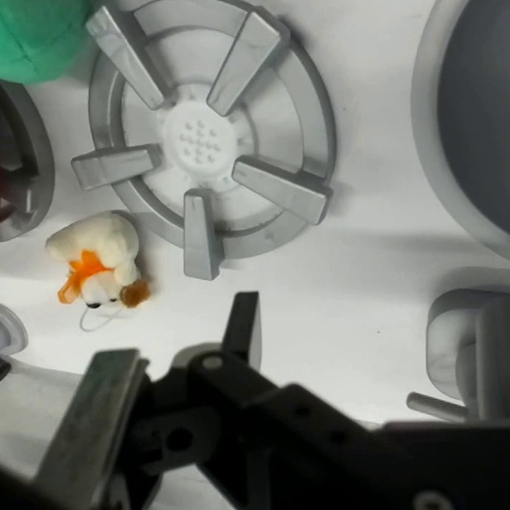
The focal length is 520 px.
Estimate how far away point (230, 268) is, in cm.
29.6
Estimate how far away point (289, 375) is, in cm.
31.9
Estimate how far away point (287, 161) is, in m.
0.25
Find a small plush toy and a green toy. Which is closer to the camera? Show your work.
Small plush toy: at (94, 245), depth ≈ 28.6 cm
Green toy: at (18, 37), depth ≈ 21.7 cm
Depths: 21.7 < 28.6
Closer: green toy
